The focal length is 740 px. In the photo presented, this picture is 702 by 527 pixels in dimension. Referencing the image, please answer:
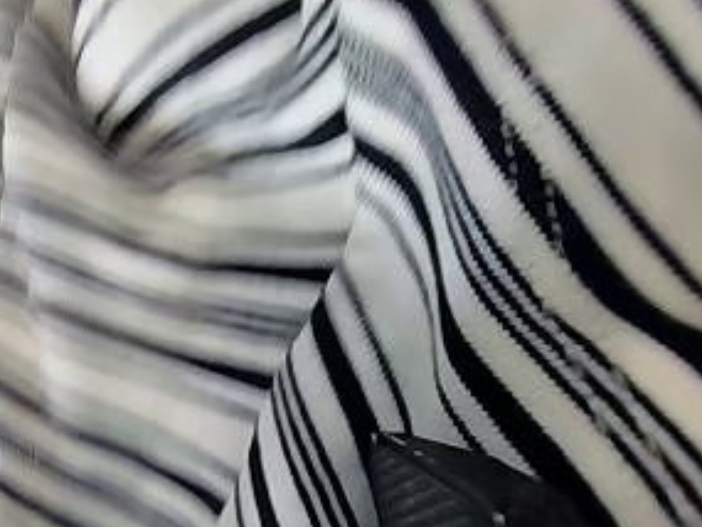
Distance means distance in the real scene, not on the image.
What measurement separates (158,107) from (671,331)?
0.303 ft

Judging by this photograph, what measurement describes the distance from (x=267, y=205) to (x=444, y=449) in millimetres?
54

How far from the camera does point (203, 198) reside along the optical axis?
12.9cm

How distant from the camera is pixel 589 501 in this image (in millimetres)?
85

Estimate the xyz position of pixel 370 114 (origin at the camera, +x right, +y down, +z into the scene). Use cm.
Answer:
(0.2, -2.0, 11.5)

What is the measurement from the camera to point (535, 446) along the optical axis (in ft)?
0.29

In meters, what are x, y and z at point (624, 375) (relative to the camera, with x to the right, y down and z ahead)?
(0.029, 0.012, 0.086)

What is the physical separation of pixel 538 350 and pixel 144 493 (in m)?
0.07

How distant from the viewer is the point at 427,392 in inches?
3.72

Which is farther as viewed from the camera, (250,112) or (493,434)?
(250,112)

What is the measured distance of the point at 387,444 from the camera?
0.09 m

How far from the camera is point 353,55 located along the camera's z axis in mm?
118

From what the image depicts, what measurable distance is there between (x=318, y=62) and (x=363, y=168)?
2.1cm

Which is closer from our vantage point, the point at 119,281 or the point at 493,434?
the point at 493,434

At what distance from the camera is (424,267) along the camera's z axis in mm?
100

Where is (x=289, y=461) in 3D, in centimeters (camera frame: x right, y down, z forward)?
(-0.8, 2.8, 10.5)

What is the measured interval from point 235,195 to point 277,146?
0.033 ft

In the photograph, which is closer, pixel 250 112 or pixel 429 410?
pixel 429 410

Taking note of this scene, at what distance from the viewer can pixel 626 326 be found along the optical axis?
87 mm

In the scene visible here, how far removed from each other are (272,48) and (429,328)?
5.7cm

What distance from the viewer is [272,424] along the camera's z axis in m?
0.11
